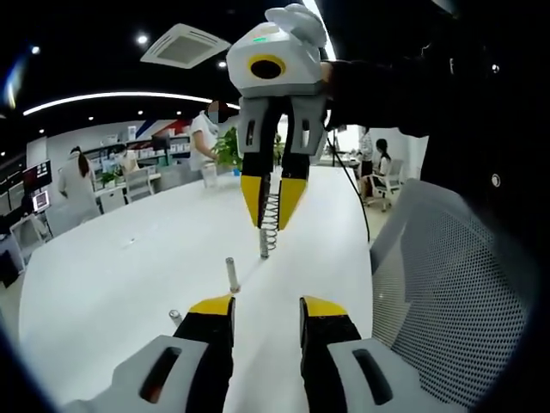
straight-line distance the spot at pixel (186, 280) to the spot at pixel (400, 334) (m) ... 0.34
the spot at pixel (400, 334) depth from viewpoint (m) ... 0.14
farther from viewpoint the spot at pixel (314, 234) vs the spot at pixel (296, 105) ... spot at pixel (314, 234)
closer to viewer the spot at pixel (404, 206) vs the spot at pixel (175, 115) ... spot at pixel (404, 206)
far object the spot at pixel (388, 311) vs the spot at pixel (186, 280) ... spot at pixel (186, 280)
true distance the spot at pixel (296, 105) to the spot at pixel (175, 115) (m) ... 6.39
